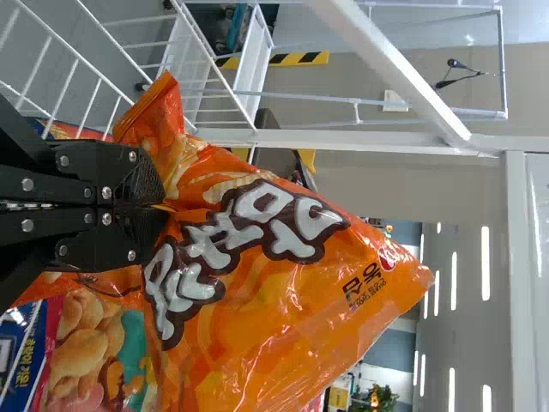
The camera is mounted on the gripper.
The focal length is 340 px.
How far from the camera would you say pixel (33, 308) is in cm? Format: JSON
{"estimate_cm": 27.8}
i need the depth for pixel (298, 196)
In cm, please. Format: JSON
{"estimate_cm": 20.1}
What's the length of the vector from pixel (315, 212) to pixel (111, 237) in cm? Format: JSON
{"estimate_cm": 10.7}
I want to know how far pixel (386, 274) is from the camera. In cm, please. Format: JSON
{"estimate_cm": 19.1}
